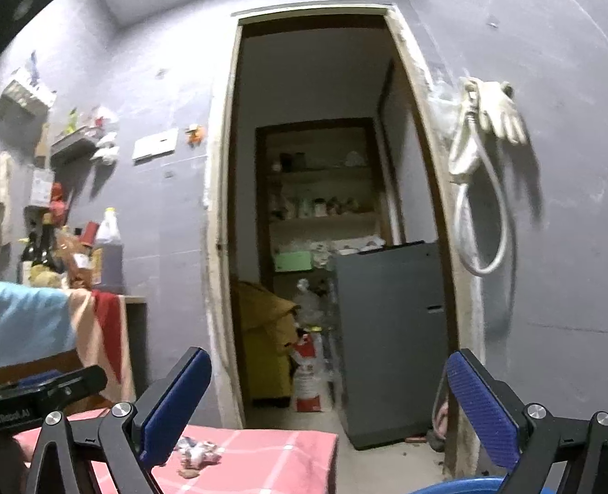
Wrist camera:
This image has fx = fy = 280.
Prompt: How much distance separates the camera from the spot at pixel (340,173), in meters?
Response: Roughly 2.128 m from the viewpoint.

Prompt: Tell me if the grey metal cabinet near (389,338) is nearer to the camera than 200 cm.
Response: yes

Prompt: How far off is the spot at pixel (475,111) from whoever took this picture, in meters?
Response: Roughly 0.595 m from the viewpoint.

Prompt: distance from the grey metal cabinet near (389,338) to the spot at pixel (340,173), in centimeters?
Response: It's about 143.5 cm.

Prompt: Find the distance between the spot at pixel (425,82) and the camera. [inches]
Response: 32.5 in from the camera.

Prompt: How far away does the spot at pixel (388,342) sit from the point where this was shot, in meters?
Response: Approximately 1.029 m.

